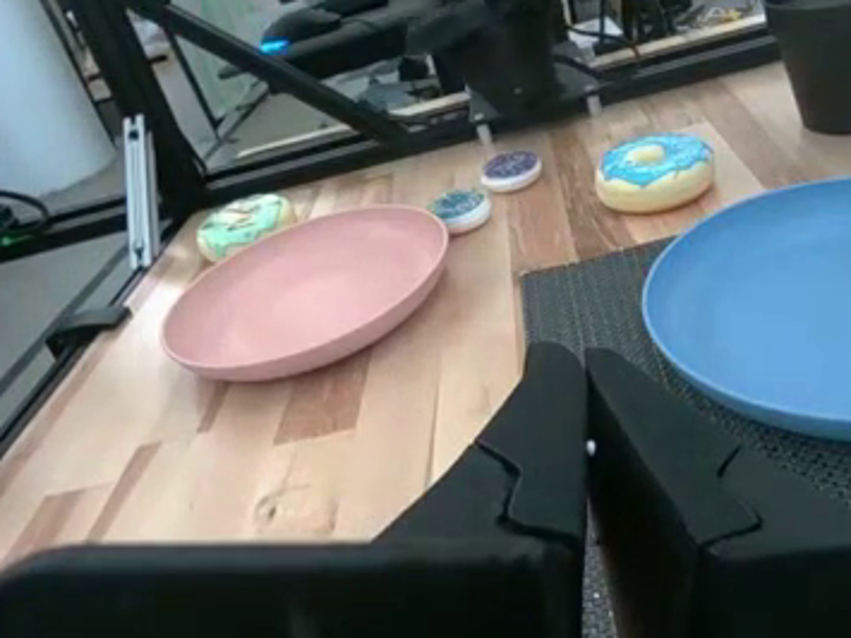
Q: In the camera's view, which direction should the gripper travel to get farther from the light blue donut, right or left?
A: Left.
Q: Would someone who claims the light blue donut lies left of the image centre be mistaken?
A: Yes.
